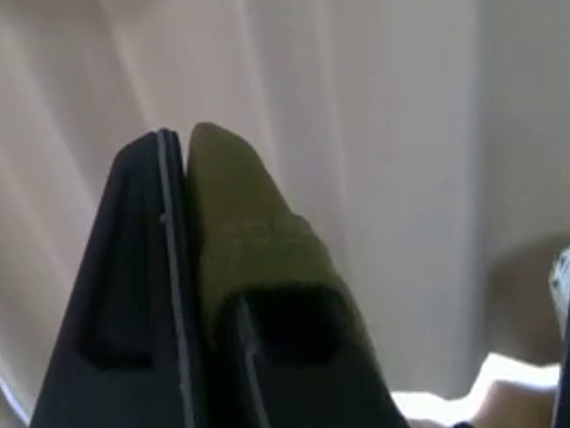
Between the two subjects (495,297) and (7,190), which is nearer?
(7,190)

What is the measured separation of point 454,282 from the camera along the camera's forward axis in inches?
39.72

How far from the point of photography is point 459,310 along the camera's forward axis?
105.7cm

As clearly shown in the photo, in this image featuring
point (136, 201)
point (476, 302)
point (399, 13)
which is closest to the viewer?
point (136, 201)

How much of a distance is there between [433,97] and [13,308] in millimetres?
512

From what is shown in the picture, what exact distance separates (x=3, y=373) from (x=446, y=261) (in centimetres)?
57.7

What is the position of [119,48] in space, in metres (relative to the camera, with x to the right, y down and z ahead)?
(-0.159, -0.161, 0.657)

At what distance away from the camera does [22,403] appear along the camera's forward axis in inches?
32.82

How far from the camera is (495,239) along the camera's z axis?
38.70 inches

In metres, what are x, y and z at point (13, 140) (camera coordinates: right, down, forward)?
(-0.258, -0.071, 0.636)

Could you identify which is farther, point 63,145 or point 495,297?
point 495,297

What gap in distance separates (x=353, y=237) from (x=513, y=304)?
0.290 m

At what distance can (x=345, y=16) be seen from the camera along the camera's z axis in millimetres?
721

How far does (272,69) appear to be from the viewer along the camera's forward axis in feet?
2.204

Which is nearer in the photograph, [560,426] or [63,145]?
[63,145]

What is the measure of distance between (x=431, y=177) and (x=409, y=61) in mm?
164

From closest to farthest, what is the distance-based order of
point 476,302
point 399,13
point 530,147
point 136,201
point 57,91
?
point 136,201 → point 57,91 → point 399,13 → point 530,147 → point 476,302

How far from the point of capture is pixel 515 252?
102.2 cm

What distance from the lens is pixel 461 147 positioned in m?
0.843

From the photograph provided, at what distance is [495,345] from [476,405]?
12.3 centimetres

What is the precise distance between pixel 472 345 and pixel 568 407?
0.326 meters

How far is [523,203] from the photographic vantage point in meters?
0.955

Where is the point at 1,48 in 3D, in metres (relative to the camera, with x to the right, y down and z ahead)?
(-0.235, -0.139, 0.549)
